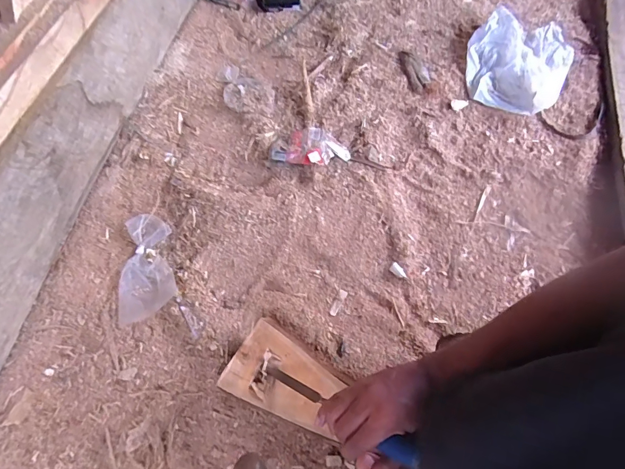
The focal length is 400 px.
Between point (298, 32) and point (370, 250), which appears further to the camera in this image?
point (298, 32)

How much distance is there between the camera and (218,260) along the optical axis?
2.104 feet

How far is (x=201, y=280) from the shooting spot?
0.63 metres

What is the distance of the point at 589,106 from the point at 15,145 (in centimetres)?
95.2

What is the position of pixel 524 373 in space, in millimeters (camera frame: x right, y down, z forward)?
(198, 130, 372)

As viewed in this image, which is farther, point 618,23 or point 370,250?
point 618,23

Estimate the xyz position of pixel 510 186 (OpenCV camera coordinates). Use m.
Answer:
(0.339, -0.082, 0.681)

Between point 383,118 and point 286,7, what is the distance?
0.41 m

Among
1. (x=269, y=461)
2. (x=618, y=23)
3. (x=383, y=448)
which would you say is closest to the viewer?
(x=383, y=448)

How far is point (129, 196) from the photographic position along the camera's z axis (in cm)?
68.9

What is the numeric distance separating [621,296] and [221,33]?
0.87 metres

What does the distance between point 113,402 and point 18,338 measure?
0.558ft

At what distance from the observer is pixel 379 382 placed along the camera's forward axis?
1.394ft

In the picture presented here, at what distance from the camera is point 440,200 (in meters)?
0.68

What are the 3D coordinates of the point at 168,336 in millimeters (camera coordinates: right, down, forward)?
(-211, 150, 585)

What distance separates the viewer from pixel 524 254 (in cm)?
62.8

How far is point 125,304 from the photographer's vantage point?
1.969 feet

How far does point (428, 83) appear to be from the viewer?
78.0 cm

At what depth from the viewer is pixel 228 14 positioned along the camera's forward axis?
904mm

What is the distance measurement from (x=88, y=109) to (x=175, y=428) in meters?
0.51

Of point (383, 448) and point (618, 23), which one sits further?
point (618, 23)

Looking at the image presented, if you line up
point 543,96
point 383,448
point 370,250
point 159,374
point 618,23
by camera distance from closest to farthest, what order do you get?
point 383,448
point 159,374
point 370,250
point 543,96
point 618,23

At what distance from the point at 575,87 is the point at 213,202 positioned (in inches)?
28.47
